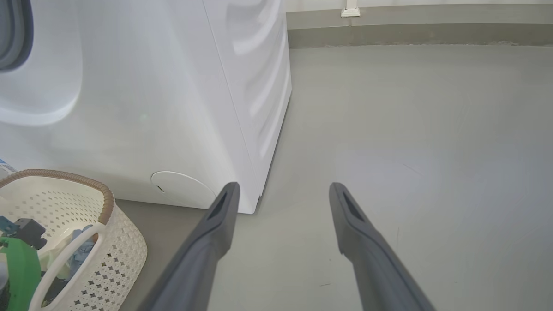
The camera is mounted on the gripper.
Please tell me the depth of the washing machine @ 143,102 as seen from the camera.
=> 22 centimetres
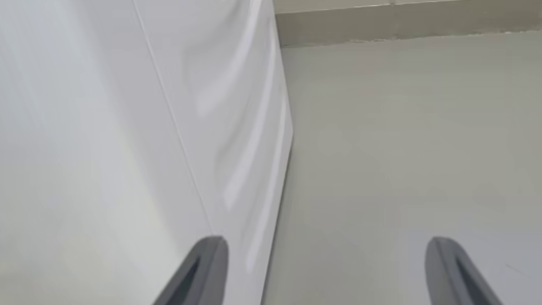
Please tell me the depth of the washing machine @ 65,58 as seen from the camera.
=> 24 centimetres
